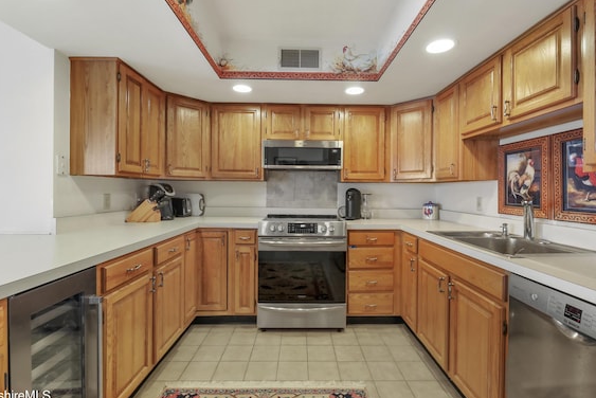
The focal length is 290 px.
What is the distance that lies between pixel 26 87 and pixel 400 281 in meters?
3.01

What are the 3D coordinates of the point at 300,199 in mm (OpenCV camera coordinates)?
(30, 3, 3140)

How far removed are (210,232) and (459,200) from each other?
2281 millimetres

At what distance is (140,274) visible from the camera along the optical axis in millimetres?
1659

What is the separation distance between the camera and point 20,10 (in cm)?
142

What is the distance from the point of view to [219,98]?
275 cm

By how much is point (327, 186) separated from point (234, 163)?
39.7 inches

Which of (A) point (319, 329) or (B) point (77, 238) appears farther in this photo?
(A) point (319, 329)

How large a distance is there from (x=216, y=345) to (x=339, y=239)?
1273 millimetres

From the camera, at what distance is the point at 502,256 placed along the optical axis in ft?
4.21

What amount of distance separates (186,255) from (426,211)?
2.31m

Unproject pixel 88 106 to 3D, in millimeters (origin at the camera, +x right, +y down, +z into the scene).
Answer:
(-1408, -627, 1985)

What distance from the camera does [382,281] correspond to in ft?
8.36

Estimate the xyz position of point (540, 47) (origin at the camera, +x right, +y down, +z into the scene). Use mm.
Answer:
(1220, -764, 1378)

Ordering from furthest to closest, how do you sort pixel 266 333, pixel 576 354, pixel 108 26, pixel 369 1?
pixel 266 333 > pixel 369 1 > pixel 108 26 > pixel 576 354

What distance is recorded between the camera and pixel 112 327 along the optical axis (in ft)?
4.68

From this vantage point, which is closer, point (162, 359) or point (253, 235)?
point (162, 359)

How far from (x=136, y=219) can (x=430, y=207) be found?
275 cm

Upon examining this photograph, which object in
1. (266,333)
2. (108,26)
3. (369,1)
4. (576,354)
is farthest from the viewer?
(266,333)

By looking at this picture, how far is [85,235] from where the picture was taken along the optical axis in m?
1.80

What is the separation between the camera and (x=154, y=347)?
185 cm

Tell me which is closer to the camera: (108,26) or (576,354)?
(576,354)

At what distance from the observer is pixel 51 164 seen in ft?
6.03
